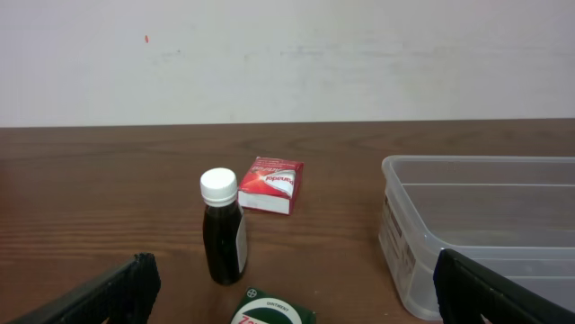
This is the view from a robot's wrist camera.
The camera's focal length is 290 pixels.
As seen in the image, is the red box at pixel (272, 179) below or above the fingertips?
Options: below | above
above
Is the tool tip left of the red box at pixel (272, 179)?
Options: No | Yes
No
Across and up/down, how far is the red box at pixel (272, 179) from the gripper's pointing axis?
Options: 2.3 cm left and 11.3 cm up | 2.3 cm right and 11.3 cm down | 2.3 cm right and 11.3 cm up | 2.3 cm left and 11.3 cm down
2.3 cm left and 11.3 cm down
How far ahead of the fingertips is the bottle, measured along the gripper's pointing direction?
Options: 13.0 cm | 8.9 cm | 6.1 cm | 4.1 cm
13.0 cm
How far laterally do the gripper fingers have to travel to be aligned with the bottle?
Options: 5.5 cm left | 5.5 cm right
5.5 cm left
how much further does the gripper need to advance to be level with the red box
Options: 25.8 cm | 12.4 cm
25.8 cm
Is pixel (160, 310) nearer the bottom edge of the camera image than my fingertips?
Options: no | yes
yes
